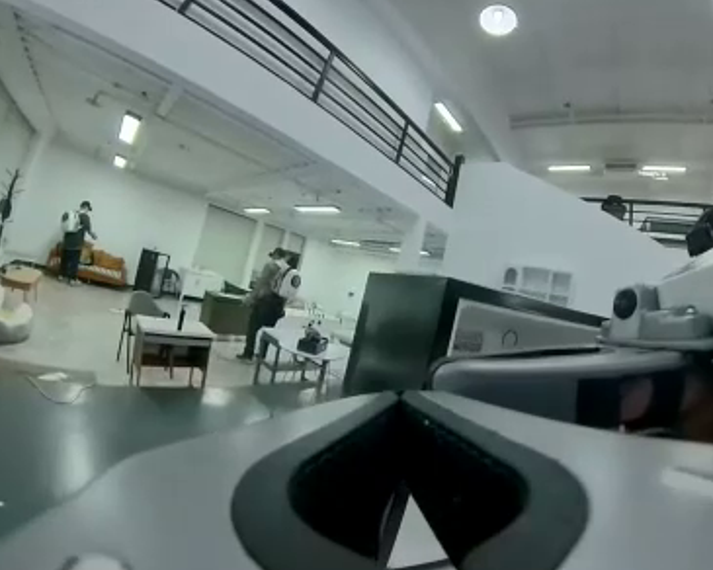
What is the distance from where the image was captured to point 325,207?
5.05 metres

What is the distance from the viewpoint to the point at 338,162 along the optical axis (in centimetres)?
303.9

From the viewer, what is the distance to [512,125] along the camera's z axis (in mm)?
6136

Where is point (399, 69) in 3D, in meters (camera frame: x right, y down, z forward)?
(0.579, -3.254, 3.740)

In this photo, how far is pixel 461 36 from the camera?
4.04 m

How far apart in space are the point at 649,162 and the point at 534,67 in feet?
14.48

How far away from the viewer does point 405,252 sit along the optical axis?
4.31m

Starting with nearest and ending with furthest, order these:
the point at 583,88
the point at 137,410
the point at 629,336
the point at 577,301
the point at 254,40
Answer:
the point at 629,336, the point at 137,410, the point at 254,40, the point at 577,301, the point at 583,88

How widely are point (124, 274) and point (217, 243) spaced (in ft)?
7.25

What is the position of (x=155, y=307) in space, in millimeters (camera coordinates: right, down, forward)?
(-2353, 305, 3218)

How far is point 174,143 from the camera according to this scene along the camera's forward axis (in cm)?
374.6

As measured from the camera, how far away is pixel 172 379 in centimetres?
250.2

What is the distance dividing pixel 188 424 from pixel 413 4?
18.724 feet

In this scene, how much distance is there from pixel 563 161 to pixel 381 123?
6369 mm

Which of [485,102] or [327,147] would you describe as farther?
[485,102]

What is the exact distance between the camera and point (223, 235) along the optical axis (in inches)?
256.05

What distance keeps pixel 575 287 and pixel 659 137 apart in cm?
513.5

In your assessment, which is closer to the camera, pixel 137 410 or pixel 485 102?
pixel 137 410

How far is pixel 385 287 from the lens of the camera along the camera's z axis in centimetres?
55.5

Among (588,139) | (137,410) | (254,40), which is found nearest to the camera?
(137,410)

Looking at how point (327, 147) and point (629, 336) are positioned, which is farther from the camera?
point (327, 147)

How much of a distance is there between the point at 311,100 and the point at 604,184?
8.18m

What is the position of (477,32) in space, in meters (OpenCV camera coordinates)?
(2.047, -4.470, 3.836)
